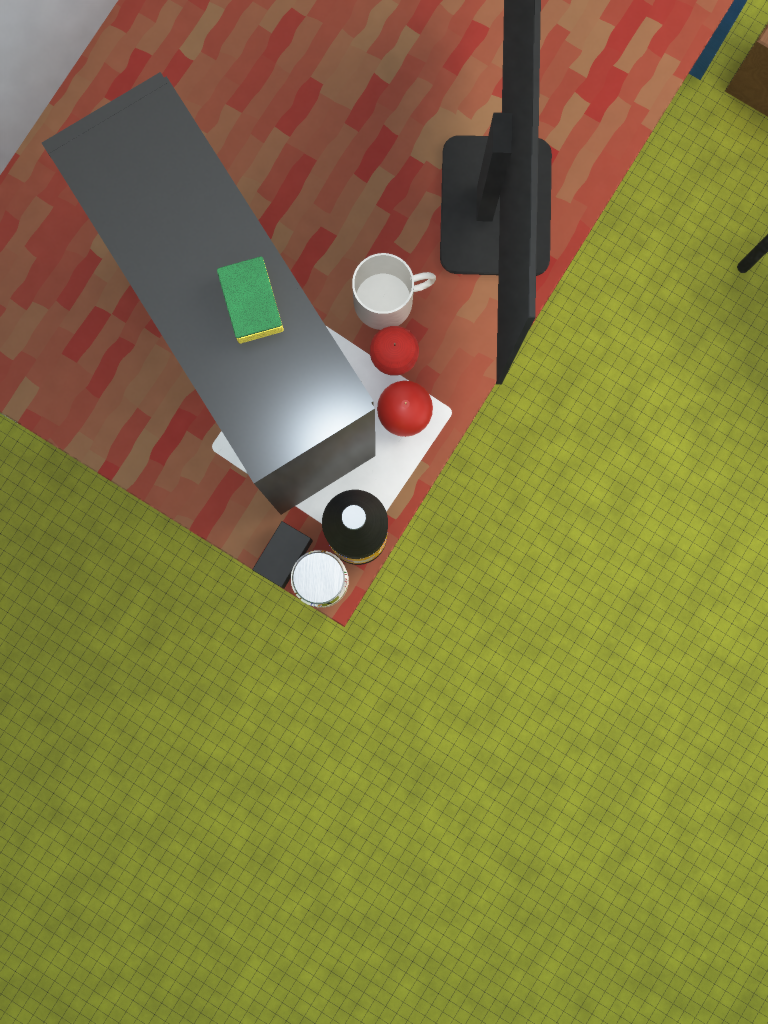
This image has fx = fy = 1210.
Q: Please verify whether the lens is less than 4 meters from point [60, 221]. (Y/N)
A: Y
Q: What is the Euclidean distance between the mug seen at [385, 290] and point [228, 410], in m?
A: Estimated: 0.51 meters.
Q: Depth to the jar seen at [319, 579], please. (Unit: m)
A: 1.72 meters from the camera.
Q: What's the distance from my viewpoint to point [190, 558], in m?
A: Somewhere near 2.74 meters.
